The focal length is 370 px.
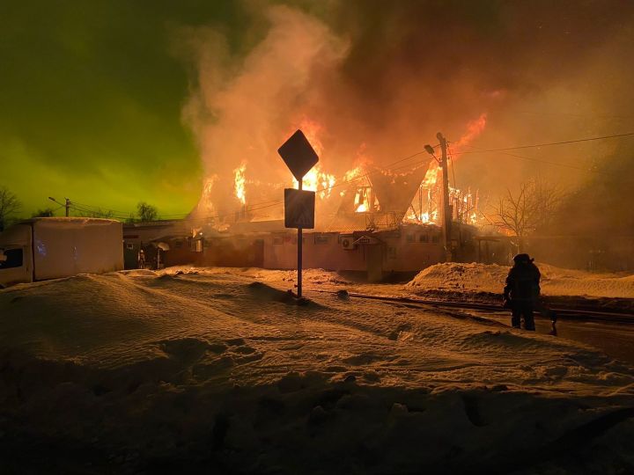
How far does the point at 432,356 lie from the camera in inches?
137

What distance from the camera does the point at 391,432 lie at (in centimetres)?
235

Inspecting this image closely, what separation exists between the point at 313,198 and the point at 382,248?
2069 cm

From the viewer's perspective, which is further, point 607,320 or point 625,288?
point 625,288

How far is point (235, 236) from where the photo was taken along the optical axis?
34.8 metres

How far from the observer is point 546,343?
3.91m

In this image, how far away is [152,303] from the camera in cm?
466

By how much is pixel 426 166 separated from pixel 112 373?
120 feet

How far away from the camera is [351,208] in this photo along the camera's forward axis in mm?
39406

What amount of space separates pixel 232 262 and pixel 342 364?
32.7 metres

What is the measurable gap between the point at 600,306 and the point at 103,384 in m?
14.3

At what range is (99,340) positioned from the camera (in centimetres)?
373

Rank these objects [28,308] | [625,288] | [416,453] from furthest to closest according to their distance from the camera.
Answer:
[625,288], [28,308], [416,453]

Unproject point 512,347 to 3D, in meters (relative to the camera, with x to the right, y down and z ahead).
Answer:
(2.05, 1.16, 3.87)

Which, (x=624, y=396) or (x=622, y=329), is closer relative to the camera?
(x=624, y=396)

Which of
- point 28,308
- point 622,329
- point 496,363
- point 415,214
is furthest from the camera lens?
point 415,214

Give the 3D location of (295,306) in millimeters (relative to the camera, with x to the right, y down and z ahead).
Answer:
(-297, 951, 5090)

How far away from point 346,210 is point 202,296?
34600mm

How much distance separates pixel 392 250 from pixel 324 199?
51.7ft

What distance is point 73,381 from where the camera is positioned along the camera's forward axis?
3.18 meters

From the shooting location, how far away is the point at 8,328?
4055mm

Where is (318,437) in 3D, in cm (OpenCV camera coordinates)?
(1, 131, 242)

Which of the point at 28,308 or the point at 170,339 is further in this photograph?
the point at 28,308
